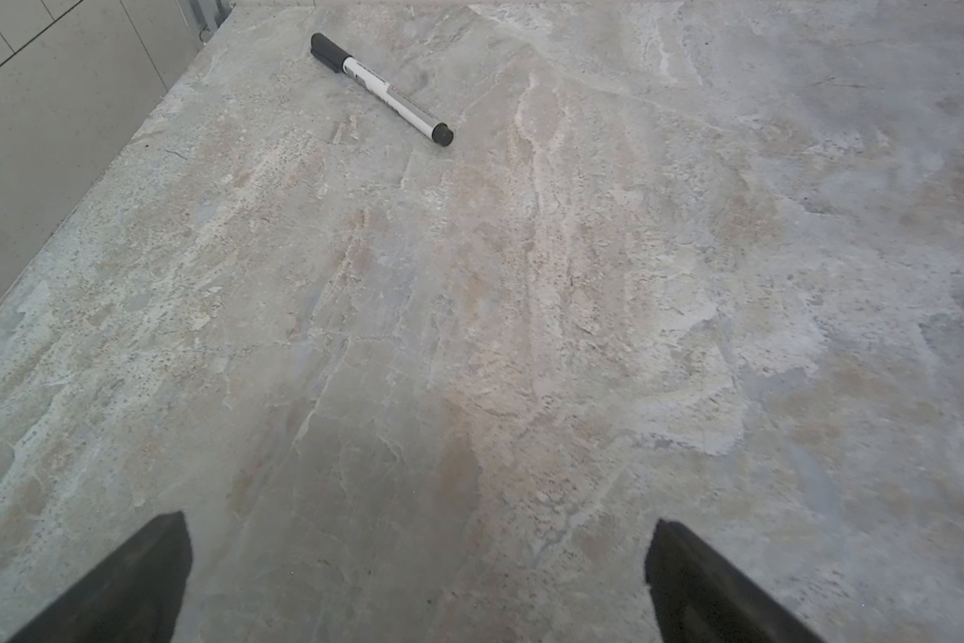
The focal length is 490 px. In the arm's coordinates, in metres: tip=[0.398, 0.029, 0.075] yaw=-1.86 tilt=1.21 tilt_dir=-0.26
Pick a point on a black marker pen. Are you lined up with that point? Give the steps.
Black marker pen: pixel (382, 89)
Going straight down, the gripper lands at: (436, 607)
Offset right in the image ≈ -0.023 m
Offset up in the image ≈ 0.246 m
Image right, in the arm's axes = (cos(yaw), sin(yaw)) = (cos(-1.86), sin(-1.86)) = (-0.285, -0.958)
Image up, in the arm's axes = (-sin(yaw), cos(yaw)) = (0.958, -0.285)
Move = offset right * image right + offset up * image up = -0.023 * (-0.285, -0.958) + 0.246 * (0.958, -0.285) = (0.242, -0.048) m
New position = tip + move = (0.398, 0.029) + (0.242, -0.048) = (0.640, -0.019) m
Distance to move = sqrt(0.242^2 + (-0.048)^2) = 0.247 m
Lined up (within 0.02 m)? 0.247 >= 0.02, so no
